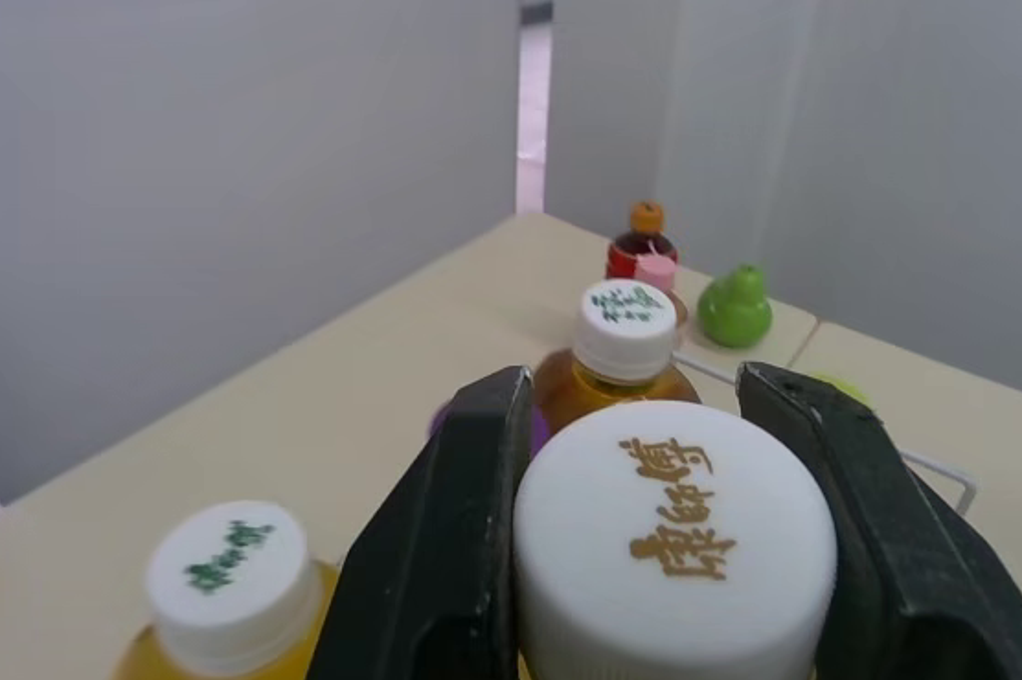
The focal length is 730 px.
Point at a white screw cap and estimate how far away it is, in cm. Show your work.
Location: (675, 541)
Endpoints: (519, 578), (833, 578)
Span in pixels = 833 − 519 = 314 px
Real span ≈ 2.8 cm
Depth = focal length × real span ÷ span in pixels = 730 × 2.8 ÷ 314 = 6.5 cm
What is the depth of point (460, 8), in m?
0.843
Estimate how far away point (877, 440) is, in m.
0.072
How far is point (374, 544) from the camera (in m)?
0.062
